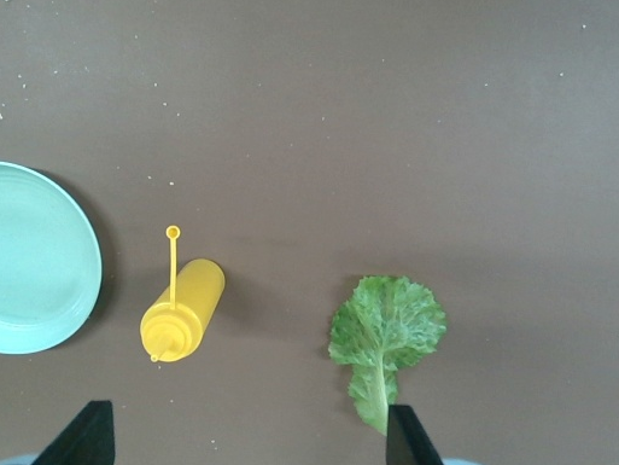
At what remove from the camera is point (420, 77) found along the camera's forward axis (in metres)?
0.46

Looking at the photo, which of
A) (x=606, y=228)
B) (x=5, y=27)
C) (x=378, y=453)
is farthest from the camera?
(x=378, y=453)

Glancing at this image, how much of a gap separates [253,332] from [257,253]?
0.09 m

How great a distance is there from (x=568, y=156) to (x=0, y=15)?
0.57 m

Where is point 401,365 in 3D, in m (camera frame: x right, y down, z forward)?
(0.098, 0.142, 0.502)

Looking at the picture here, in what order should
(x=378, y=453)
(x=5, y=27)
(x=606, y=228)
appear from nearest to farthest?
1. (x=5, y=27)
2. (x=606, y=228)
3. (x=378, y=453)

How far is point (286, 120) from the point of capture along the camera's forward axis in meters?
0.46

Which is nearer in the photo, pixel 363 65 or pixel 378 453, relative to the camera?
pixel 363 65

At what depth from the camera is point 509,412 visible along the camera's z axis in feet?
1.75

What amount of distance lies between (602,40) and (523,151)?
0.403 feet

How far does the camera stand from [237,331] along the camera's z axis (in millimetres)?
499

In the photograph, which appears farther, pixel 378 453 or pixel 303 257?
pixel 378 453

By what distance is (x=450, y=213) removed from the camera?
1.592ft

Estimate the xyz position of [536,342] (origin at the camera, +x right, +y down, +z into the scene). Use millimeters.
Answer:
(247, 120, 517)

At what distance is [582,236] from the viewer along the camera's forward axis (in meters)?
0.50

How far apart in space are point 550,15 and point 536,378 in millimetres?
375

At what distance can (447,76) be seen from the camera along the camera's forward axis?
1.508 feet

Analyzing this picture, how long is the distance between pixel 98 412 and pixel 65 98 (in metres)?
0.40

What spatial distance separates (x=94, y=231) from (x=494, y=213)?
0.41 metres

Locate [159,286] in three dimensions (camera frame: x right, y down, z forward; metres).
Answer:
(-0.159, 0.057, 0.486)

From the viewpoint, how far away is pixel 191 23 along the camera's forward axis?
439mm

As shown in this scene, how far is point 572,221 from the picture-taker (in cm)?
49.2

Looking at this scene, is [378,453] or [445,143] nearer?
[445,143]
